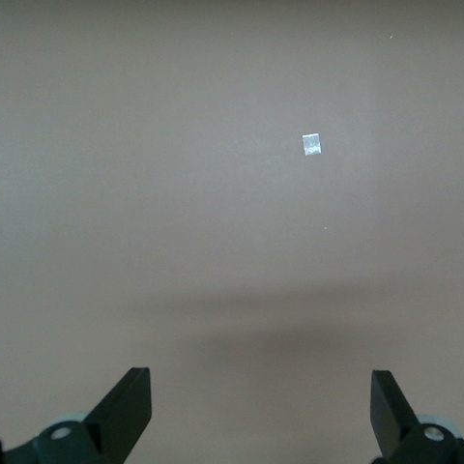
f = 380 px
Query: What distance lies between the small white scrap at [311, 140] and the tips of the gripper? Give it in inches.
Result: 17 in
